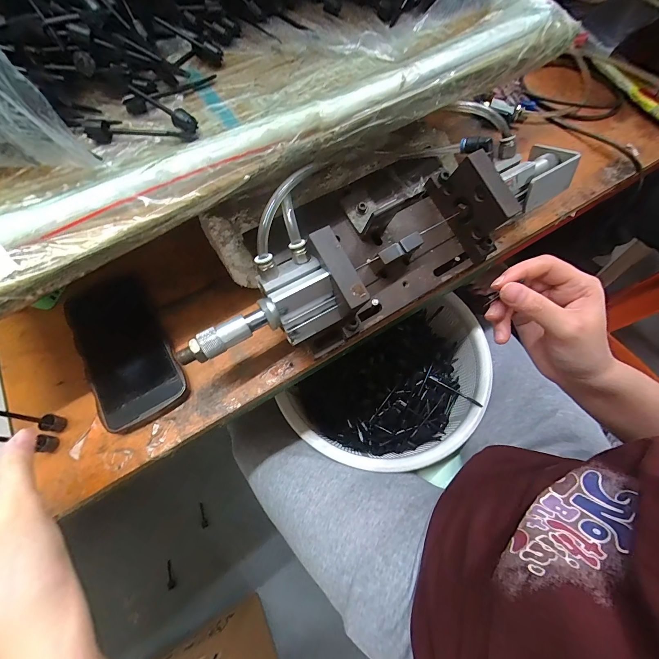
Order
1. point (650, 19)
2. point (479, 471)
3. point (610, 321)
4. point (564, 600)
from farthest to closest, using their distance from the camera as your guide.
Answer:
point (610, 321) > point (650, 19) > point (479, 471) > point (564, 600)

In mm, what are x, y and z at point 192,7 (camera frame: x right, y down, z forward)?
(-134, -313, 306)

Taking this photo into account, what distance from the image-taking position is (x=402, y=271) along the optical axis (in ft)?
1.123

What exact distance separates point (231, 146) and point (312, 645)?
3.609 feet

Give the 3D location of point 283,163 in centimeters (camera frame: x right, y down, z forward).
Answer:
(-3.8, -13.7, 26.0)

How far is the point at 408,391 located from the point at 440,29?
458 millimetres

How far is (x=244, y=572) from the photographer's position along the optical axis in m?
0.871

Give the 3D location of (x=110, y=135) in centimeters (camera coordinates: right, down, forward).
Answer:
(-18.2, -16.1, 26.2)

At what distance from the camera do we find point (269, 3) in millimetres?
334

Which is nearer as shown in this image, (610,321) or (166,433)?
(166,433)

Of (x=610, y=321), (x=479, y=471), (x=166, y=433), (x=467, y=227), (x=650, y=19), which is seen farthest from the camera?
(x=610, y=321)

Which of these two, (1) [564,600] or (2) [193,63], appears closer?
(1) [564,600]

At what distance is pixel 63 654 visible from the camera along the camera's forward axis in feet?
0.518

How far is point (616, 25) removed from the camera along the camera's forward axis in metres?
0.489

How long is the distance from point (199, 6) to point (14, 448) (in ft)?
1.354

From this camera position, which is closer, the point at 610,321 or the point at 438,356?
the point at 438,356

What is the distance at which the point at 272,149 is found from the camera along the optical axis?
0.249m

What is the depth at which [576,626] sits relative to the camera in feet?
0.533

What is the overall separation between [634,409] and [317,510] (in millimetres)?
346

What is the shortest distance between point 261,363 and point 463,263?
0.251 metres

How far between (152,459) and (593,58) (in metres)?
0.877

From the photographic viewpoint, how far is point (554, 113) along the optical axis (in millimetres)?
495

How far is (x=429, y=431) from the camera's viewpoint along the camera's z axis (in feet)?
1.612
